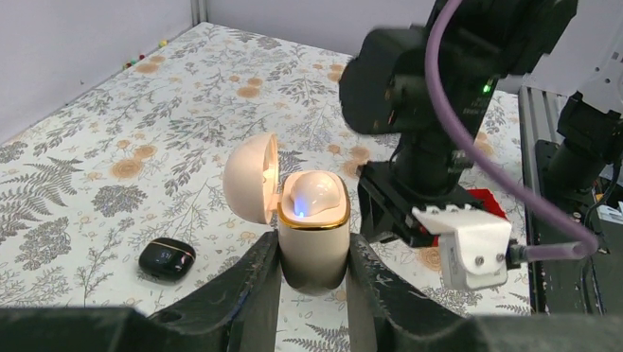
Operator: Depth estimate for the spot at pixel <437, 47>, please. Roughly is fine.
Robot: 26 cm.
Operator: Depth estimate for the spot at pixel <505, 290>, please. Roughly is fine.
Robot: 44 cm.
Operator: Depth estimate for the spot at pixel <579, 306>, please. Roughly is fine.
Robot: 43 cm.
